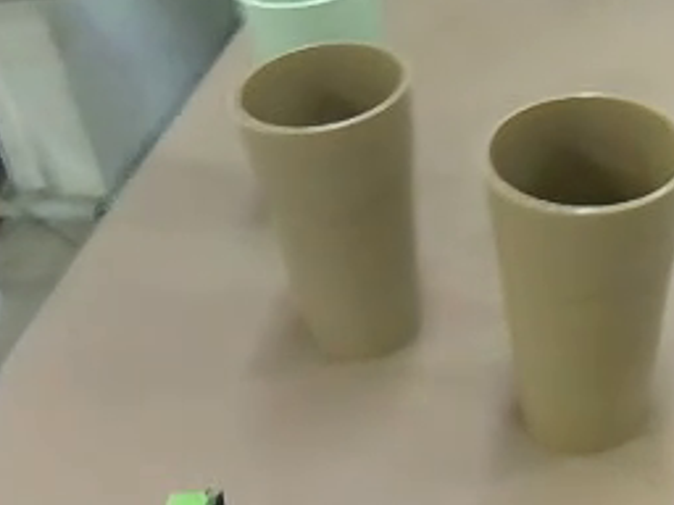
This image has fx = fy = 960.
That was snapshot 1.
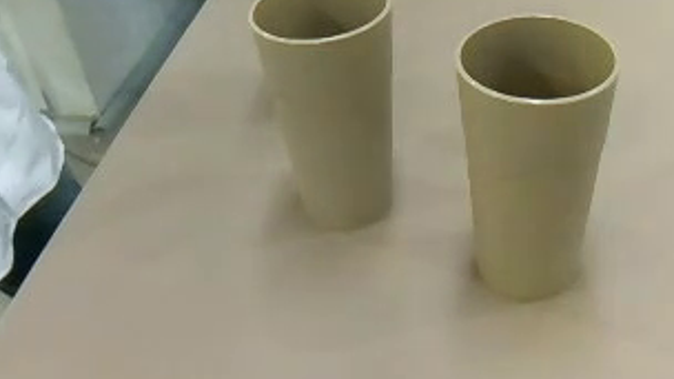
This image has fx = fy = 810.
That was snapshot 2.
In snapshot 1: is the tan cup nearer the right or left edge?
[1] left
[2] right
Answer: 2
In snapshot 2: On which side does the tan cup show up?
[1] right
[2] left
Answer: 1
